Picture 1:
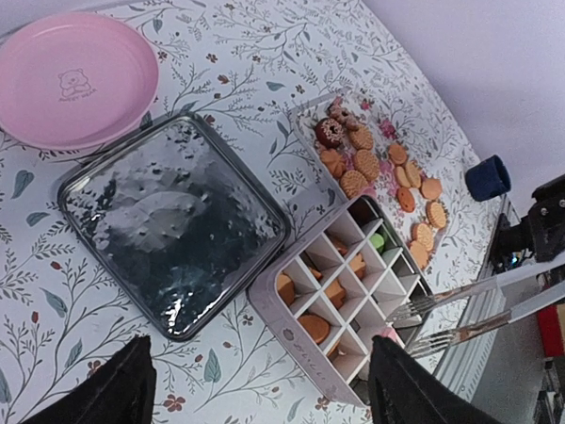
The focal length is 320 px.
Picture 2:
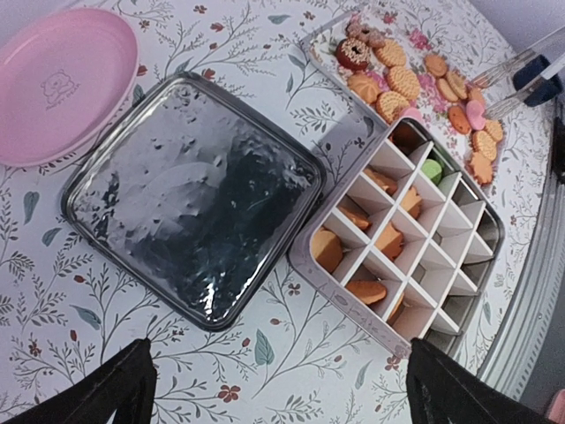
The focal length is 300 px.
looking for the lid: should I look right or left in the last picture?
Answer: left
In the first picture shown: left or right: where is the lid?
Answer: left
